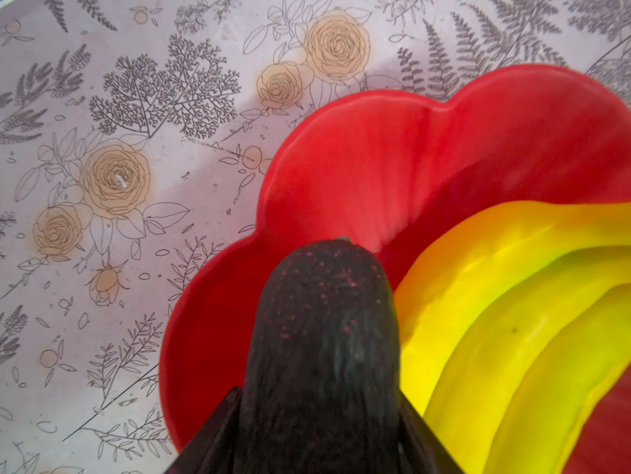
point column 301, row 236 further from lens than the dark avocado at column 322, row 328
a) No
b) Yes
b
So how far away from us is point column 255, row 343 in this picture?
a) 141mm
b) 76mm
b
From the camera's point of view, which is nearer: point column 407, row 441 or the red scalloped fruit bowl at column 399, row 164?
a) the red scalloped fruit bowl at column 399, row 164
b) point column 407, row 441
b
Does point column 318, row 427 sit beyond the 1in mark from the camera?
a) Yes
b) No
a
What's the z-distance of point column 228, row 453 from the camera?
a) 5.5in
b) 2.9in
b
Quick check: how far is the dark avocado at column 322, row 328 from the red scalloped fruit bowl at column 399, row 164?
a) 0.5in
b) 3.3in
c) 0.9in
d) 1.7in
b
